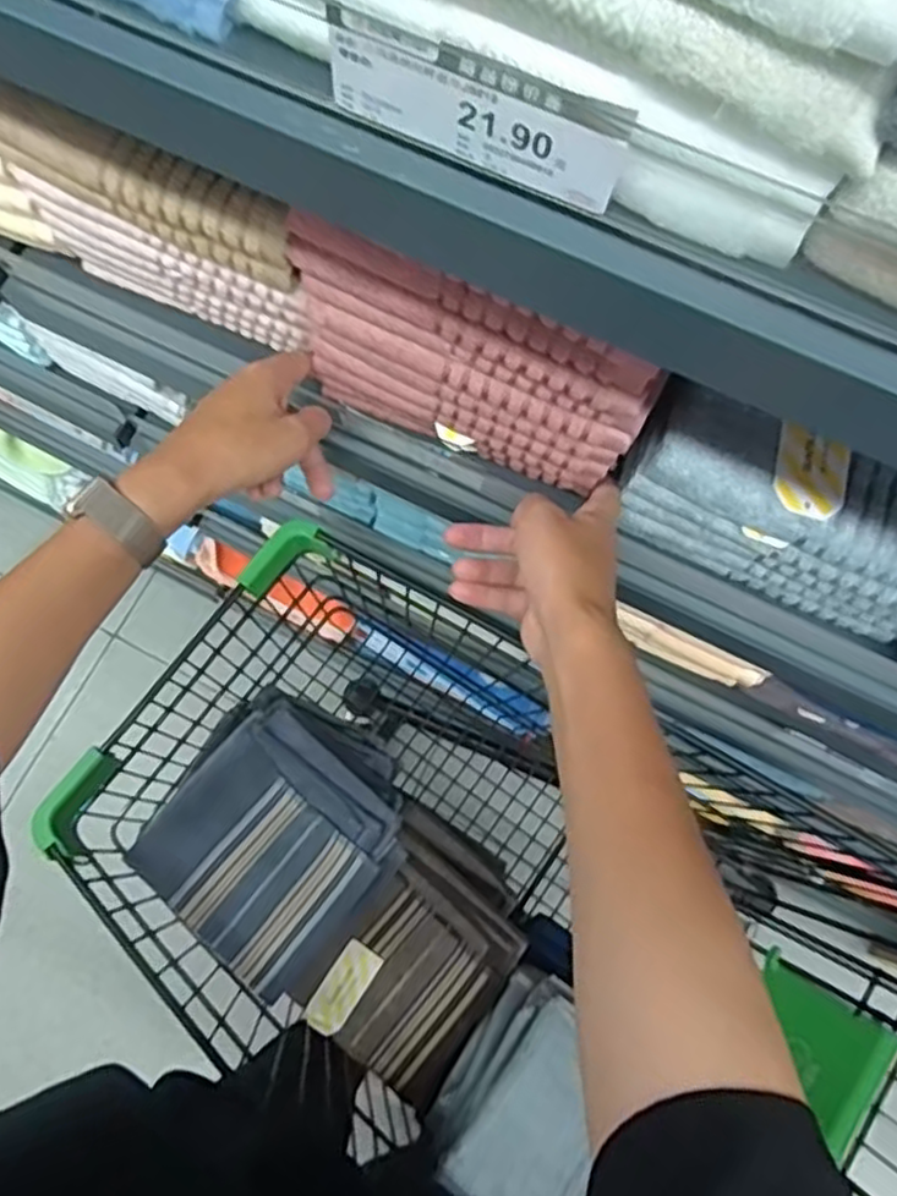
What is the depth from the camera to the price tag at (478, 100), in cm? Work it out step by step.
Edges: (329, 52), (624, 175)
Real size across the view ≈ 10.0 cm
Apparent size = √((624 - 329)² + (175 - 52)²) = 320 px
Focal length ≈ 810 px
Distance from the camera = focal length × real size / apparent size = 810 × 10.0 / 320 = 25.3 cm
